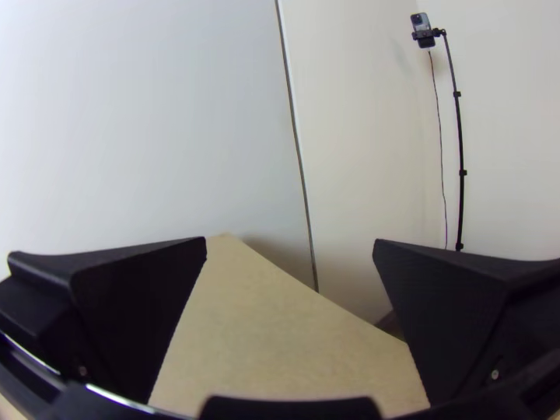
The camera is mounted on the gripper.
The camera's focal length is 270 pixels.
Q: is the surface at x=506, y=91 nearer to camera compared to the surface at x=173, y=18
A: nope
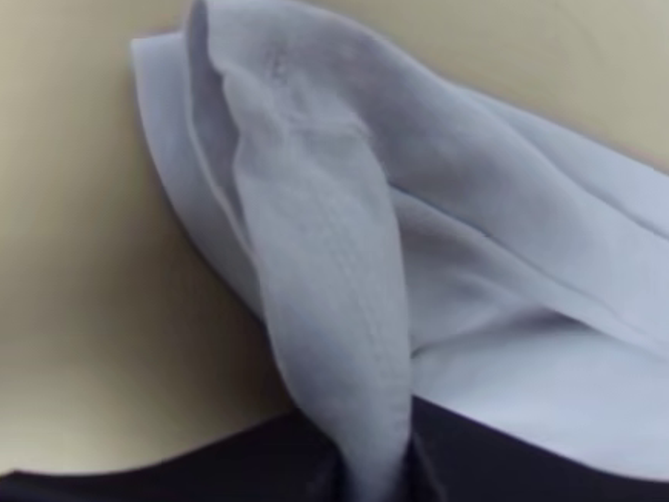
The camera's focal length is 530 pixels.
Q: is the surface at x=491, y=317 nearer to camera compared to the surface at x=331, y=113
A: nope
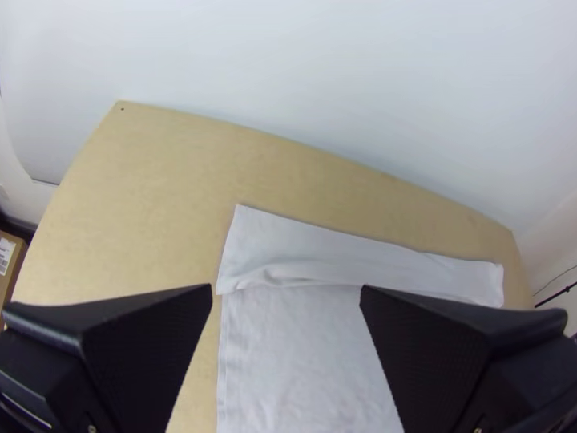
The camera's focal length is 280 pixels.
Q: is the surface at x=205, y=140 nearer to camera compared to the surface at x=267, y=34
A: nope
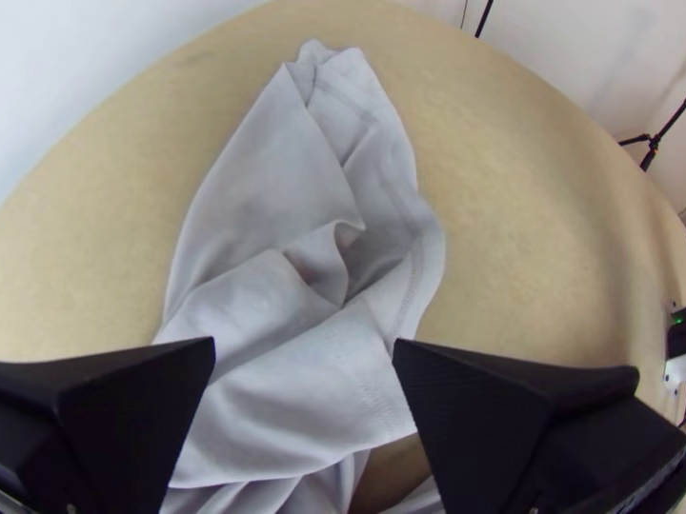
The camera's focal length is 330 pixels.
Q: is the surface at x=453, y=480 nearer to camera compared to the surface at x=471, y=285
A: yep
